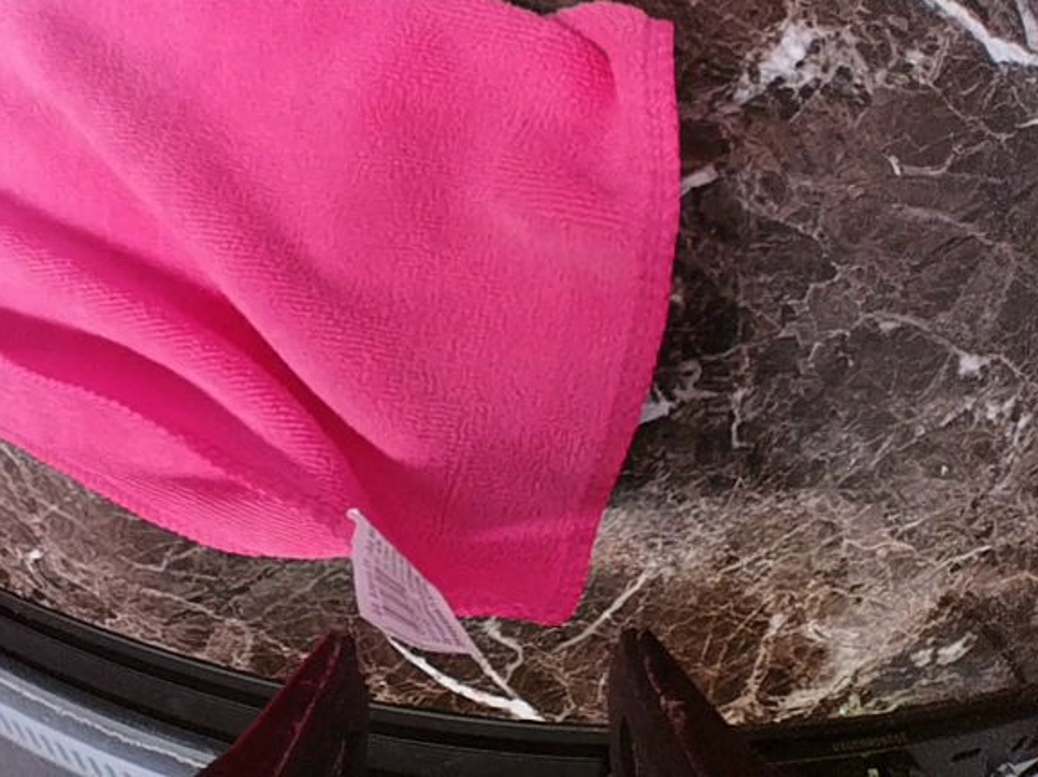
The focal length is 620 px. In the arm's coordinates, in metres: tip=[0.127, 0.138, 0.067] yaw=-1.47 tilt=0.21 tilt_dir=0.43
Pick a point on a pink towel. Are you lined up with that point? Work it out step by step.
Pink towel: at (299, 247)
Spot straight below the gripper: (501, 519)
Error right in the picture ≈ -0.043 m
Error up in the picture ≈ 0.063 m
Picture right, in the arm's axes = (cos(yaw), sin(yaw)) = (cos(-1.47), sin(-1.47)) = (0.101, -0.995)
Picture up, in the arm's axes = (-sin(yaw), cos(yaw)) = (0.995, 0.101)
Move = error right × picture right + error up × picture up = -0.043 × (0.101, -0.995) + 0.063 × (0.995, 0.101) = (0.058, 0.049) m
Goal = tip + move = (0.127, 0.138) + (0.058, 0.049) = (0.185, 0.187) m
Length of the move = √(0.058² + 0.049²) = 0.076 m
Lined up (within 0.02 m)? 0.076 ≥ 0.02, so no
